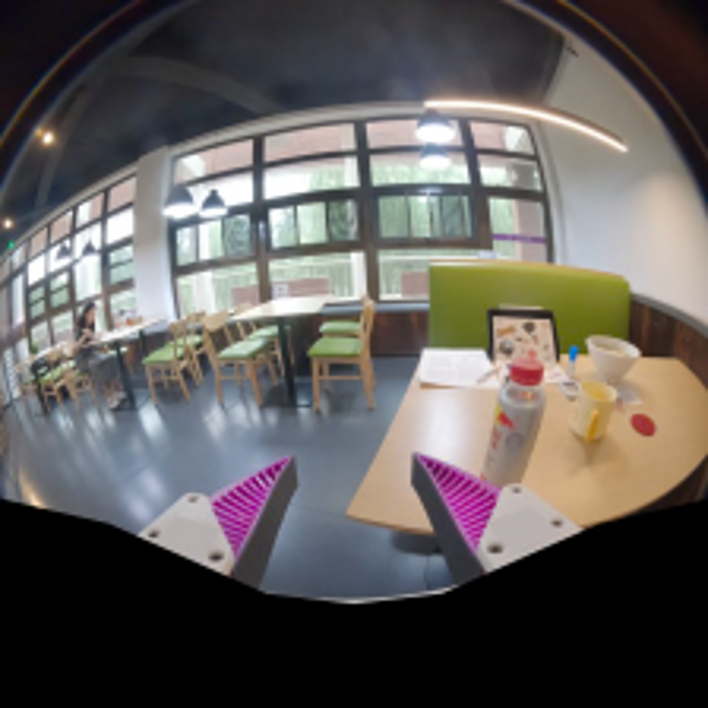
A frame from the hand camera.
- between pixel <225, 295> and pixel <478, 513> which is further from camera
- I think pixel <225, 295>.
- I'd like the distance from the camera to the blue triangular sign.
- I can't answer that: there isn't a blue triangular sign in the photo.
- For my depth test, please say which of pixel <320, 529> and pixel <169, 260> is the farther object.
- Pixel <169, 260>, I'd say.
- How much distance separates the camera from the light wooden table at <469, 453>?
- Roughly 38.2 cm.
